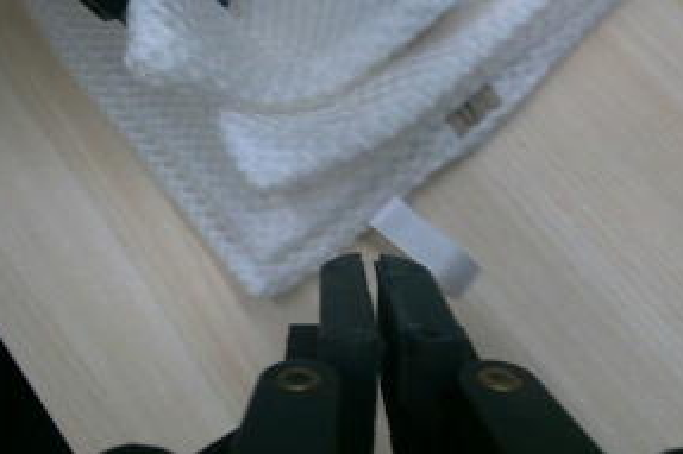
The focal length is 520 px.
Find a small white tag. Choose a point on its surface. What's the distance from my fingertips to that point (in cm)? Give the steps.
Where the fingertips would meet: at (366, 296), depth ≈ 11.2 cm
Small white tag: at (400, 224), depth ≈ 14.0 cm
Ahead = object depth - fingertip depth = 14.0 - 11.2 = 2.8 cm
Right of the fingertips ≈ 1.2 cm
Down from the fingertips ≈ -1.8 cm
Straight-line distance = sqrt(ahead^2 + right^2 + down^2) = sqrt(2.8^2 + 1.2^2 + (-1.8)^2) = 3.5 cm
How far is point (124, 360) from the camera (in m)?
0.144
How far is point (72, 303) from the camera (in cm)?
14.8
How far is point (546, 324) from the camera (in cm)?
13.5
